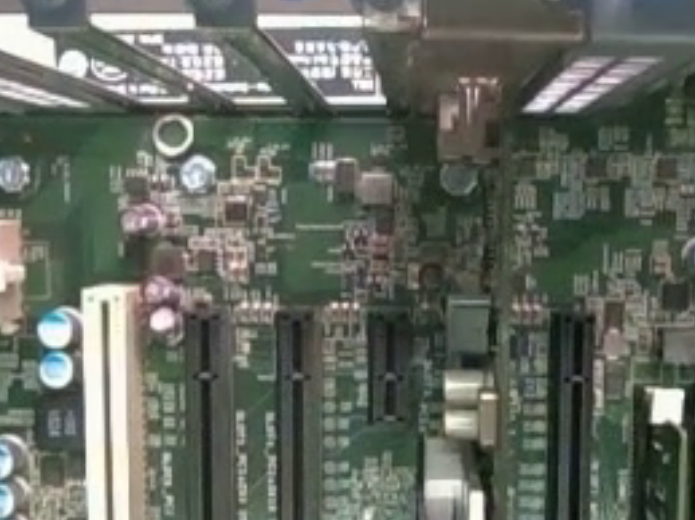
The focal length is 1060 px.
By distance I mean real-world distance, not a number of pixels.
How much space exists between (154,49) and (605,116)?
0.377 feet

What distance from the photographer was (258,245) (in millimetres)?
241

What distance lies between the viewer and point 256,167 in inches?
9.47

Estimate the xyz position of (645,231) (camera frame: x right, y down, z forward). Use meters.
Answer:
(0.067, -0.006, 0.235)

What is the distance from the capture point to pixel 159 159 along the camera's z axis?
0.242 meters

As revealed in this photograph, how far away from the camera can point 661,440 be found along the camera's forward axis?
224mm

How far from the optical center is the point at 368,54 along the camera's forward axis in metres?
0.156

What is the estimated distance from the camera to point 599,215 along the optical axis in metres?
0.236

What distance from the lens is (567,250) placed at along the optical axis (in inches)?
9.30

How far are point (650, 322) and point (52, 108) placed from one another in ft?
0.457

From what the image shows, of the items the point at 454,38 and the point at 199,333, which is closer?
the point at 454,38

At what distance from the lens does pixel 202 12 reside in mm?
132

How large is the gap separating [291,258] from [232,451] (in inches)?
1.82

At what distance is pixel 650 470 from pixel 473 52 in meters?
0.132

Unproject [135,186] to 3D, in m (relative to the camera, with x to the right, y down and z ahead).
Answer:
(-0.047, -0.016, 0.242)

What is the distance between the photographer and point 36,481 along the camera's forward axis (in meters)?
0.245

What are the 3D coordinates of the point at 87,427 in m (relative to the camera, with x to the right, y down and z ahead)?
(-0.056, 0.037, 0.232)

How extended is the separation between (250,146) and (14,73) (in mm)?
69

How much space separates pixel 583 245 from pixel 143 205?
9.9 cm

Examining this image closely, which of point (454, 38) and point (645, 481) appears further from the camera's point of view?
point (645, 481)
